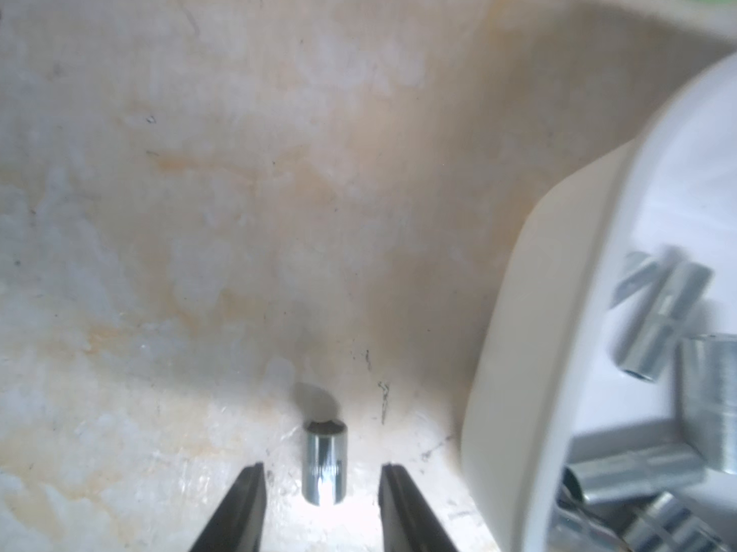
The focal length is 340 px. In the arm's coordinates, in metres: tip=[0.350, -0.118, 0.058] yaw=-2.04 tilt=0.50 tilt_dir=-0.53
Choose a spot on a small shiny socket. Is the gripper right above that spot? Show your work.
Small shiny socket: at (325, 469)
Where the gripper would land: (328, 438)
Error right in the picture ≈ 0.000 m
Error up in the picture ≈ -0.010 m
Picture right, in the arm's axes = (cos(yaw), sin(yaw)) = (cos(-2.04), sin(-2.04)) = (-0.452, -0.892)
Picture up, in the arm's axes = (-sin(yaw), cos(yaw)) = (0.892, -0.452)
Move = error right × picture right + error up × picture up = 0.000 × (-0.452, -0.892) + (-0.010) × (0.892, -0.452) = (-0.009, 0.005) m
Target = tip + move = (0.350, -0.118) + (-0.009, 0.005) = (0.341, -0.113) m
Distance to move = √((-0.009)² + 0.005²) = 0.010 m
Lined up (within 0.02 m)? 0.010 < 0.02, so yes
